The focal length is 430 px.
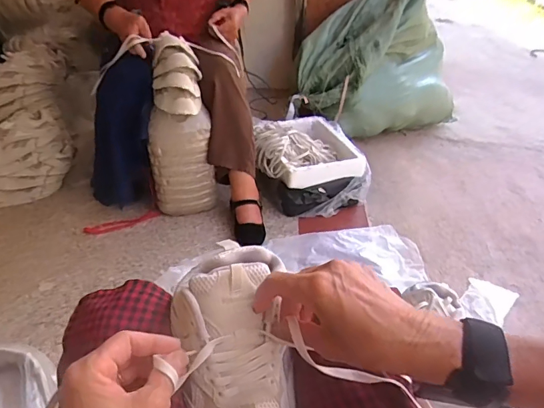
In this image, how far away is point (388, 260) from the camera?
1149mm

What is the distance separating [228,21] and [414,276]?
2.747ft

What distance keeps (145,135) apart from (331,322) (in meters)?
0.937

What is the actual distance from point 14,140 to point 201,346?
1.125 meters

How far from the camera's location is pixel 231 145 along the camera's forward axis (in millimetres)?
1170

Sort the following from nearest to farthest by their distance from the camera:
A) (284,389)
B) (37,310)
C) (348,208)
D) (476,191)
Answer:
1. (284,389)
2. (37,310)
3. (348,208)
4. (476,191)

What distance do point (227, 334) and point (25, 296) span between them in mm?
859

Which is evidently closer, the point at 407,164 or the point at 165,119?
the point at 165,119

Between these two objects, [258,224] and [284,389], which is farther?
[258,224]

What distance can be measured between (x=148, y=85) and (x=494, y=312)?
1037 millimetres

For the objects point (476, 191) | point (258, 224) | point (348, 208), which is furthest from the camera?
point (476, 191)

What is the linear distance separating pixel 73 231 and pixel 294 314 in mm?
1032

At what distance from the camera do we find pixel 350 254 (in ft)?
3.737

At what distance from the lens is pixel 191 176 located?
1.200 metres

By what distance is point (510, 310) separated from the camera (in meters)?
1.111

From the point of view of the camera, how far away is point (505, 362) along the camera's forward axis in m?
0.272

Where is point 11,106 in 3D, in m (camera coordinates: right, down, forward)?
(-0.808, -0.299, 1.335)

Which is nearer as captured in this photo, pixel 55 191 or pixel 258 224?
pixel 258 224

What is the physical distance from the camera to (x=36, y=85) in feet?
4.426

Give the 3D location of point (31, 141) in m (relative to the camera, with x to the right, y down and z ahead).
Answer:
(-0.690, -0.178, 1.228)

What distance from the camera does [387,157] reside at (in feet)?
5.485

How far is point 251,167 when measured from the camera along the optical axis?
121.0 cm

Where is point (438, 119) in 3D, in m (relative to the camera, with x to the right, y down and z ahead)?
(0.686, -0.342, 1.803)
